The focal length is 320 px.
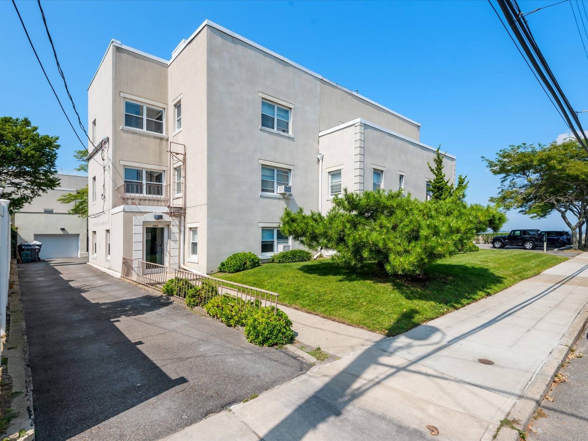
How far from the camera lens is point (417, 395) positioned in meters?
4.19

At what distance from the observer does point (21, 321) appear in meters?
7.07

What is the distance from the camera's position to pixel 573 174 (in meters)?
24.9

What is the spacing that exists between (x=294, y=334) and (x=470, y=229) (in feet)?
17.7

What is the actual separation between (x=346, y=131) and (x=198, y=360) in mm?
13132

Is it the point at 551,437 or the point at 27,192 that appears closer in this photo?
the point at 551,437

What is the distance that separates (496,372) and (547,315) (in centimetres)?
448

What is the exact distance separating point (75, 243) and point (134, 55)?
22.0 metres

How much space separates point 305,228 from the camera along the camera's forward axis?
980 cm

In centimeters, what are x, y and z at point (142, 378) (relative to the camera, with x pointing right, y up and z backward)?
(-219, -229, -471)

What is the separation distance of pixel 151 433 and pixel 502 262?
16768 mm

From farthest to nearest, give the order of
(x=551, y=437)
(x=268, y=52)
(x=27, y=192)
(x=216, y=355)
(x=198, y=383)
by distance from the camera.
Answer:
(x=27, y=192) → (x=268, y=52) → (x=216, y=355) → (x=198, y=383) → (x=551, y=437)

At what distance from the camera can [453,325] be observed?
7.21 m

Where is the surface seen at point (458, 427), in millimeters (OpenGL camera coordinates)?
(1842, -2307, -3544)

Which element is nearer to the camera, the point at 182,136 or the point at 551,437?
the point at 551,437

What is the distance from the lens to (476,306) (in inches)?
350

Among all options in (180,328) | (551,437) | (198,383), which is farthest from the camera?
(180,328)

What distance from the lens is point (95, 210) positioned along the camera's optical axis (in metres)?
19.1

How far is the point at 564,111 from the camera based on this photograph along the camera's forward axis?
23.6 ft

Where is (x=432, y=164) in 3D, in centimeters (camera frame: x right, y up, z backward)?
(904, 363, -2070)

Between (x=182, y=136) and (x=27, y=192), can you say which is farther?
(x=27, y=192)

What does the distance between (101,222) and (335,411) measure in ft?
58.2

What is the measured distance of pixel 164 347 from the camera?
5.92 metres
